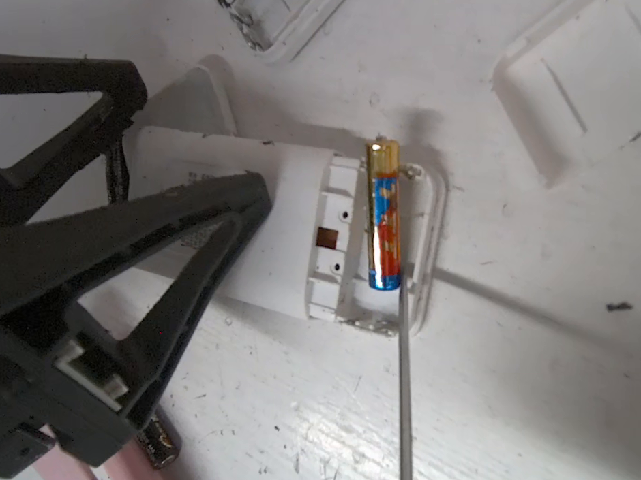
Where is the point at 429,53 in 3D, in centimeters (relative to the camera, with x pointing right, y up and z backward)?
(3.6, 5.5, -14.8)

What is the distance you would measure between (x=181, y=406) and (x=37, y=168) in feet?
0.34

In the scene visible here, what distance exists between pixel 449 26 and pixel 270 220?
3.17 inches

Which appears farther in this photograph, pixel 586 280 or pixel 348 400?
pixel 348 400

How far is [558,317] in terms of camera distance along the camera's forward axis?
0.392ft

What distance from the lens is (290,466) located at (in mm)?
171

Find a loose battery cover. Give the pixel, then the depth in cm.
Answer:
(632, 52), 11.4 cm

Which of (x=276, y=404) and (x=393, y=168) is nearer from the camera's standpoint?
(x=393, y=168)

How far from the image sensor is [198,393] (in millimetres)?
199

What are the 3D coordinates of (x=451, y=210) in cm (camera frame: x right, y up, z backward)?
(4.2, 0.9, -14.0)

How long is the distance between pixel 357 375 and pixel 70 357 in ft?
0.27

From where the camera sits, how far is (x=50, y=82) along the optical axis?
188 millimetres

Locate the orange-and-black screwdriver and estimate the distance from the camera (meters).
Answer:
(405, 391), 0.122 meters

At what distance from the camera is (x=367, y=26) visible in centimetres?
16.1

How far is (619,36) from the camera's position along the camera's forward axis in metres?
0.12

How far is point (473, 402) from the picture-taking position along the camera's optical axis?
132 millimetres

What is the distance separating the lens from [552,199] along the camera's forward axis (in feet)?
0.40

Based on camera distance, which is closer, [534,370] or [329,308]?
[534,370]
